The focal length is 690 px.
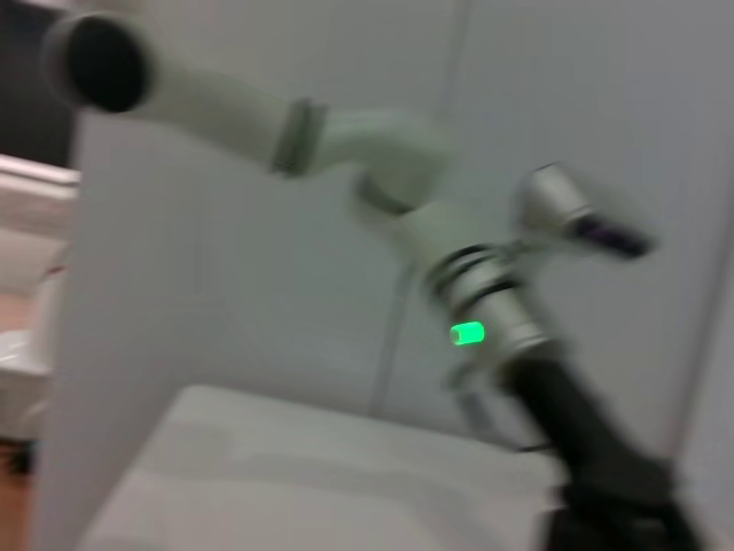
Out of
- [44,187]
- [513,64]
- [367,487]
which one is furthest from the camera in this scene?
[44,187]

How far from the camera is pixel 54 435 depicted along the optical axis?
82.6cm

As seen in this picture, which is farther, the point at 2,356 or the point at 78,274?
the point at 2,356

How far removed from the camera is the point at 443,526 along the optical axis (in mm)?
591

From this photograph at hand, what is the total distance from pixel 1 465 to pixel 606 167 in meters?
1.84

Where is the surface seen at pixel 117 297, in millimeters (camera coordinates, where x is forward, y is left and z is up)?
(786, 289, -22)

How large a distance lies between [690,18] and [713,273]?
0.29 meters

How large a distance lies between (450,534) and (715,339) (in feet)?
1.45

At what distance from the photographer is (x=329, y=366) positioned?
81.3 cm

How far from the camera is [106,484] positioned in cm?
83.8

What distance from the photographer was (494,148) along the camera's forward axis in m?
0.77

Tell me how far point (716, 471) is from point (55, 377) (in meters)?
0.76

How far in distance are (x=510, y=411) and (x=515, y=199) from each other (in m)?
0.25

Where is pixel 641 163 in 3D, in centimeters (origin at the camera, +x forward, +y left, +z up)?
(79.0, -30.2, 12.9)

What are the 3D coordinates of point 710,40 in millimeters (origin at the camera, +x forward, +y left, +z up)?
(767, -367, 259)

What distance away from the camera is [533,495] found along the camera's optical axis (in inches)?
27.62

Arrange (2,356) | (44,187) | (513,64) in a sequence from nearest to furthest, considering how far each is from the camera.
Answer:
1. (513,64)
2. (2,356)
3. (44,187)

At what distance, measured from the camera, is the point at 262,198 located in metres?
0.77

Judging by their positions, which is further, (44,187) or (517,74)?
(44,187)

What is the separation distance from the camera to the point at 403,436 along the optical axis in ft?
2.55

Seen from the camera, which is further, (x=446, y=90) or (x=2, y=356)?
(x=2, y=356)

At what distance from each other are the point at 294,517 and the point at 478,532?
6.41 inches

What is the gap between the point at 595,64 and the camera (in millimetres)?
763
